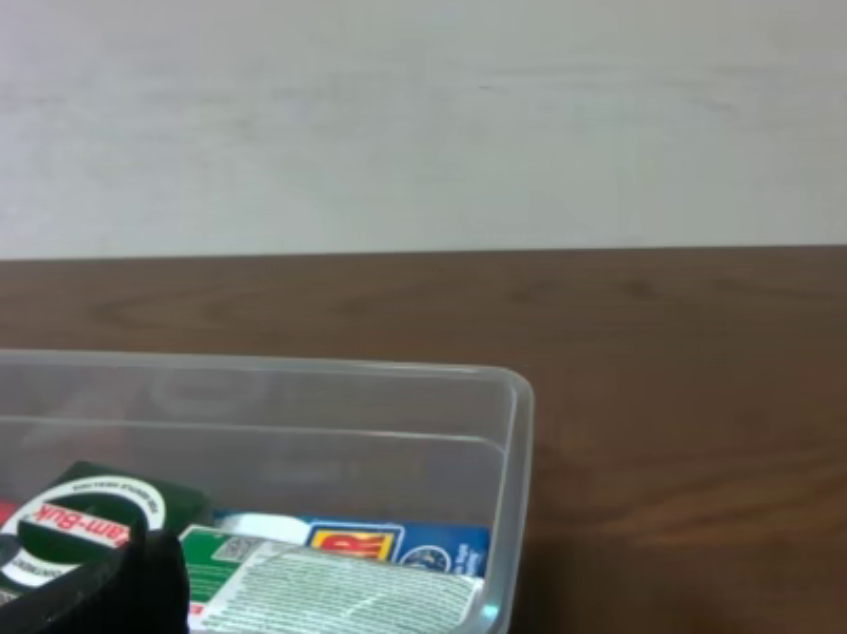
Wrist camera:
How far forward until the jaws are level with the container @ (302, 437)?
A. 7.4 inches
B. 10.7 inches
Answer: A
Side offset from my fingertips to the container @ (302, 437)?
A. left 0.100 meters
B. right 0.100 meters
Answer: A
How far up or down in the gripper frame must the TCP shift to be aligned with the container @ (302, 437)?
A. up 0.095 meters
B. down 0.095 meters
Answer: B
